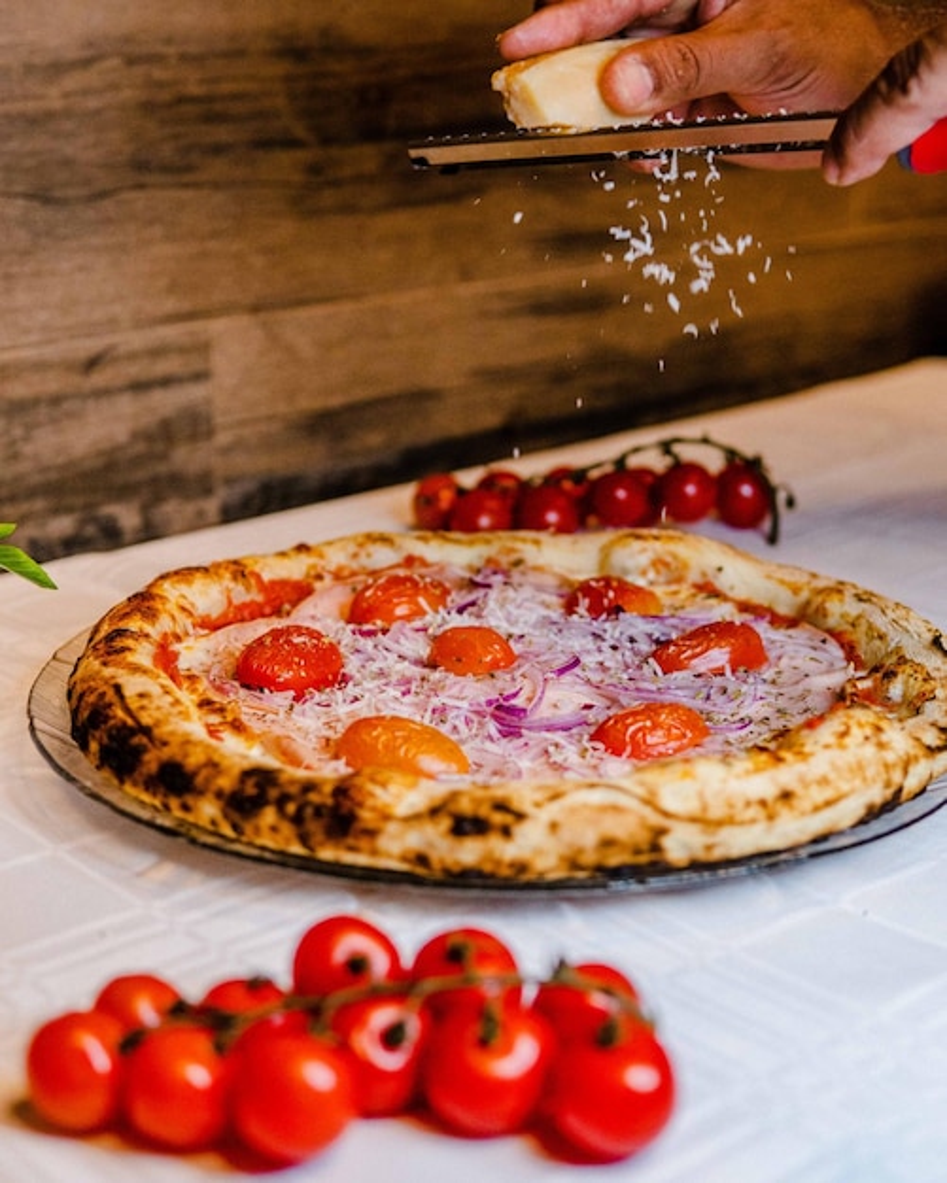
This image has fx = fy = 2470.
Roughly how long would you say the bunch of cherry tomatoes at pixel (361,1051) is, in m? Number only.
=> 0.162
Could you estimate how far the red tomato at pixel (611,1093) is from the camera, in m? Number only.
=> 0.626
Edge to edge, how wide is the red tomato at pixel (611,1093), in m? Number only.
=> 0.035
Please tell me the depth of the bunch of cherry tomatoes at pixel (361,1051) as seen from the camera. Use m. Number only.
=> 0.641
